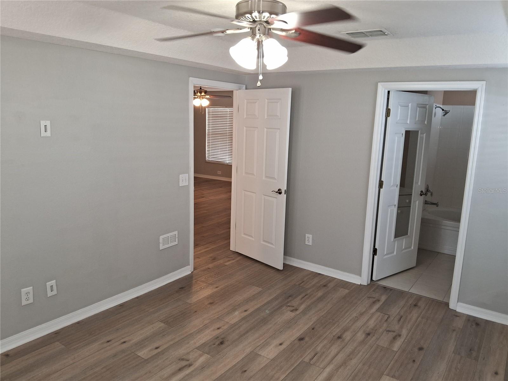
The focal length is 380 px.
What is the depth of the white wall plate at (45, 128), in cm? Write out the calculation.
Opposite edges: (45, 120), (45, 137)
Real span ≈ 11.9 cm
Apparent span = 137 − 120 = 17 px
Depth = focal length × real span ÷ apparent span = 380 × 11.9 ÷ 17 = 266.0 cm
